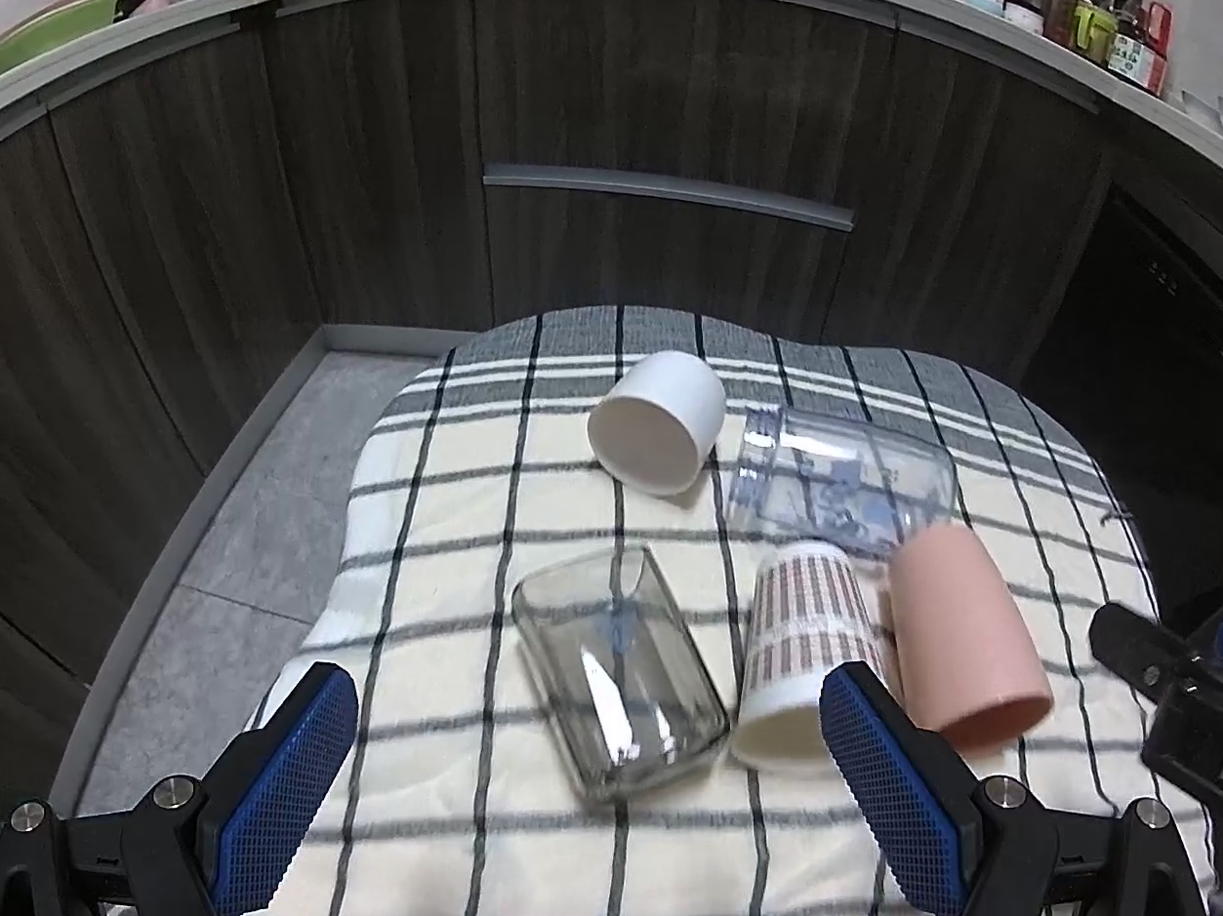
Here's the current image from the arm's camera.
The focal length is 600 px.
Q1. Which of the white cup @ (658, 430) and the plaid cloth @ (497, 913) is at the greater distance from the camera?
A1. The white cup is further.

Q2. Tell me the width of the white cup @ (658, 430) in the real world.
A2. Approximately 8.3 cm.

